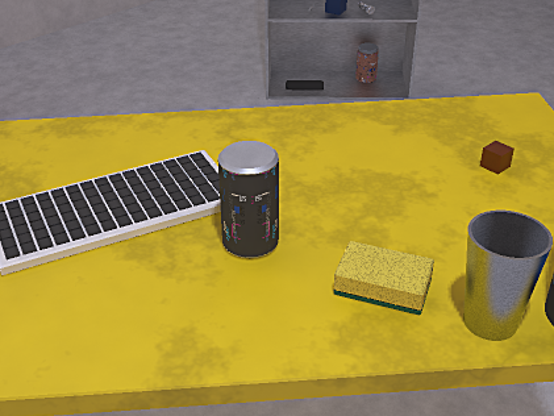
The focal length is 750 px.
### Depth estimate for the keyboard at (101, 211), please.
Its depth is about 91.0 centimetres.

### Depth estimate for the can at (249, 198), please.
Its depth is about 81.0 centimetres.

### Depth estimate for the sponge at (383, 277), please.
Its depth is about 79.2 centimetres.

